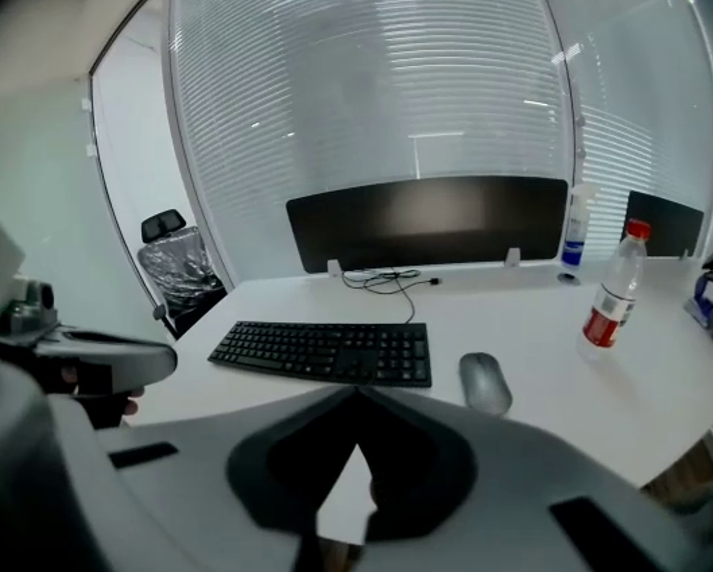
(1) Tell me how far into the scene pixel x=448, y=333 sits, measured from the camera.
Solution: roughly 353 millimetres
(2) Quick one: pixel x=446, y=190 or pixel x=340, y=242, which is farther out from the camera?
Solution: pixel x=340, y=242
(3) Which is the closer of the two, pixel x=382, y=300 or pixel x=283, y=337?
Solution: pixel x=283, y=337
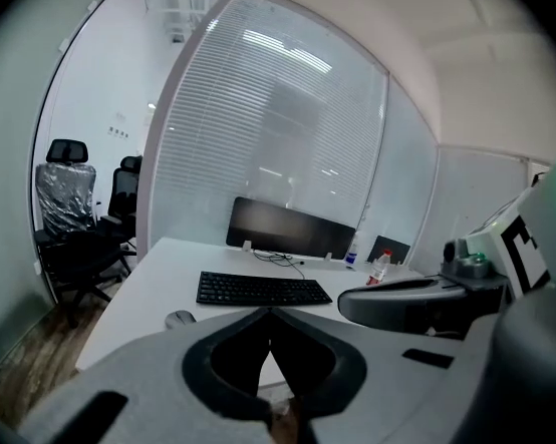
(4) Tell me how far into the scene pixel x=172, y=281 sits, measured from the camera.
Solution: roughly 359 millimetres
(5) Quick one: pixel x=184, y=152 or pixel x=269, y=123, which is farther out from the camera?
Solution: pixel x=269, y=123
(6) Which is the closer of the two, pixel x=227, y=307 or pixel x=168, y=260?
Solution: pixel x=227, y=307
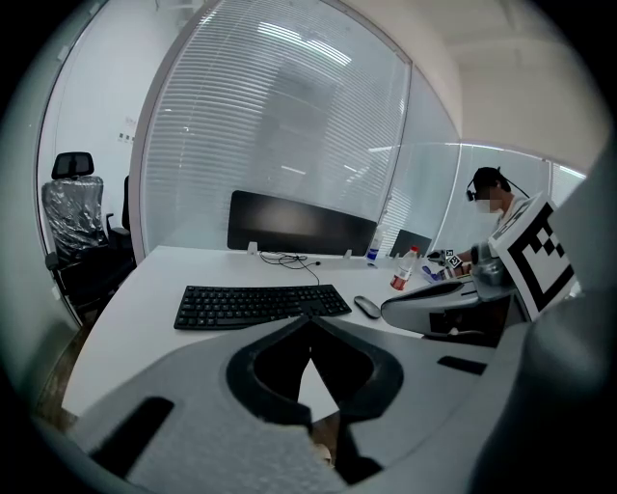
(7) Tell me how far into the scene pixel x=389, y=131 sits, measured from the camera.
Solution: roughly 684 millimetres
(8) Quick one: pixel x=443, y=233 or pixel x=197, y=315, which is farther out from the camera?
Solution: pixel x=443, y=233
